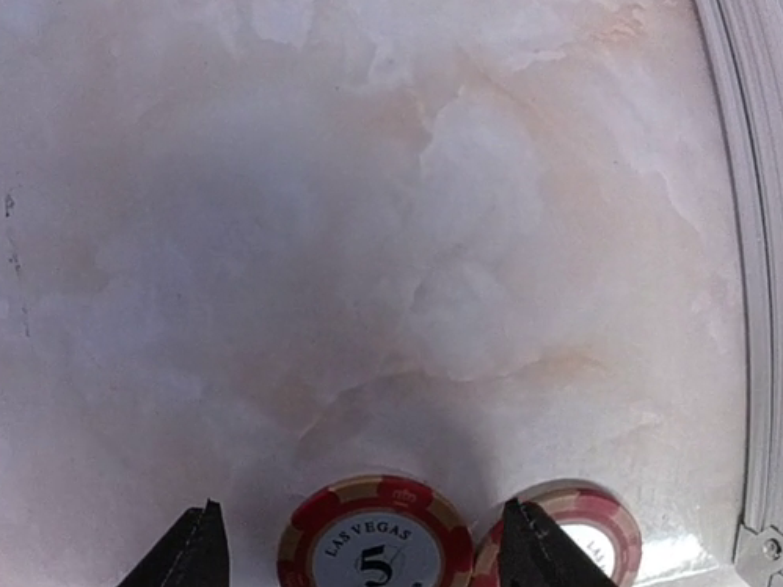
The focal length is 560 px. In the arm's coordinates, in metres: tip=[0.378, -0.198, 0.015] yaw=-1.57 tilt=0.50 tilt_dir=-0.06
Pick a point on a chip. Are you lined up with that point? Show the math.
Chip: at (375, 556)
Going straight down, the gripper lands at: (361, 524)
Gap right in the image ≈ 0.002 m
Gap up in the image ≈ -0.008 m
Image right, in the arm's axes = (cos(yaw), sin(yaw)) = (cos(-1.57), sin(-1.57)) = (0.001, -1.000)
Image up, in the arm's axes = (-sin(yaw), cos(yaw)) = (1.000, 0.001)
Move = gap right × image right + gap up × image up = 0.002 × (0.001, -1.000) + (-0.008) × (1.000, 0.001) = (-0.008, -0.002) m
Goal = tip + move = (0.378, -0.198) + (-0.008, -0.002) = (0.370, -0.200) m
Length of the move = √((-0.008)² + (-0.002)²) = 0.008 m
Lined up (within 0.02 m)? 0.008 < 0.02, so yes
